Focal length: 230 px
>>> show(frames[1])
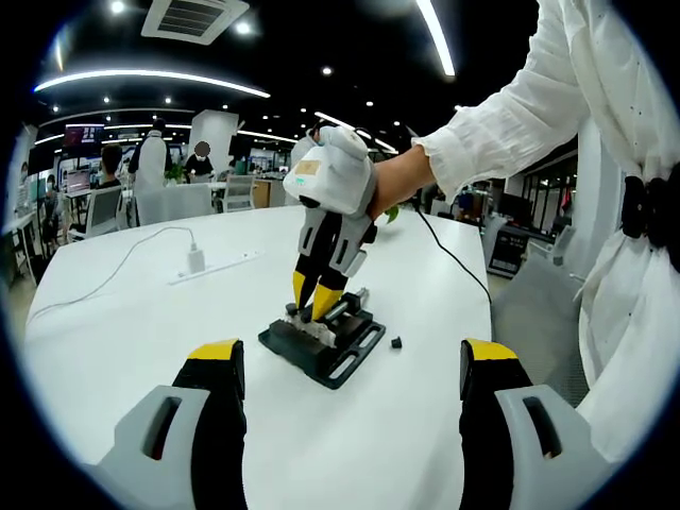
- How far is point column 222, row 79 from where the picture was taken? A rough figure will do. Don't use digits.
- Two thousand eight hundred nine millimetres
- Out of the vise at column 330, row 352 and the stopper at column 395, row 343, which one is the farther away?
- The stopper
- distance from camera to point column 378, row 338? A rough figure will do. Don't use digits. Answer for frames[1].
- Three hundred twenty-two millimetres
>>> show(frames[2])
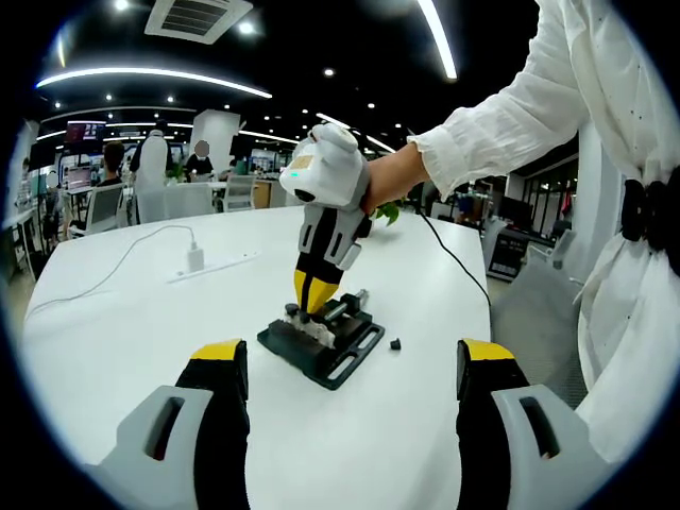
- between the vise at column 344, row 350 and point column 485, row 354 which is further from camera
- The vise at column 344, row 350
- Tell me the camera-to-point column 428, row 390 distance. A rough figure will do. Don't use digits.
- Two hundred thirty-one millimetres
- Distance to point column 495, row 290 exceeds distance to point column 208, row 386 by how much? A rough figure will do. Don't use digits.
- Two thousand one hundred eight millimetres
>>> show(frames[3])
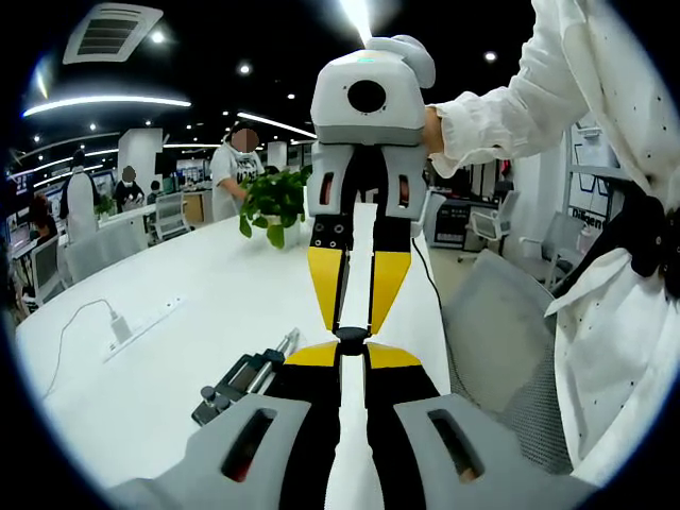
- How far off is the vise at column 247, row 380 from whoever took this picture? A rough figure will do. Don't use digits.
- Two hundred thirty-seven millimetres
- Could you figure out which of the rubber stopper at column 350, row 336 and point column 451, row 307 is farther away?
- Point column 451, row 307
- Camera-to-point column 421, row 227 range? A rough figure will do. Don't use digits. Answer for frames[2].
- One thousand four hundred twenty-two millimetres
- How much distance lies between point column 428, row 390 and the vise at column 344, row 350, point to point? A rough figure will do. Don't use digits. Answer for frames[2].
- One hundred twenty-six millimetres
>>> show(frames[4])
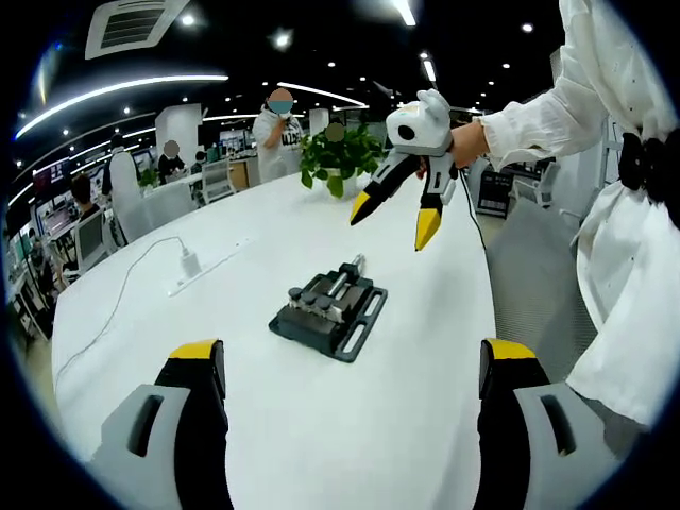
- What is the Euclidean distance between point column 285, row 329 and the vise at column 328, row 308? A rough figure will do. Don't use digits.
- Seventy millimetres
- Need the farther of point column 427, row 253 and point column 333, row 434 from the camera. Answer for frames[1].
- Point column 427, row 253
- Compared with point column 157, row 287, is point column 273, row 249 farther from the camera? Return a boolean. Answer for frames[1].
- True
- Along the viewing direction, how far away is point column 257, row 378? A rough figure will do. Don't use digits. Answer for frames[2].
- Two hundred seventeen millimetres
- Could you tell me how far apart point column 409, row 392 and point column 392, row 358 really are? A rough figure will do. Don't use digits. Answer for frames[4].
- Fifty-four millimetres
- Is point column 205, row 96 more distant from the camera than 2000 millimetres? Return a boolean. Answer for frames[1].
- True
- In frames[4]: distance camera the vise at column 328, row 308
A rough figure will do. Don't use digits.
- Two hundred seventy-three millimetres
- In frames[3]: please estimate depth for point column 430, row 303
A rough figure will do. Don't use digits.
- Four hundred eighty-six millimetres
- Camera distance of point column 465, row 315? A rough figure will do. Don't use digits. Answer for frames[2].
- Four hundred twenty millimetres
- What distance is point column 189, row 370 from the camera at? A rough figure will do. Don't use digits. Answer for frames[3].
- Two hundred fifty-three millimetres
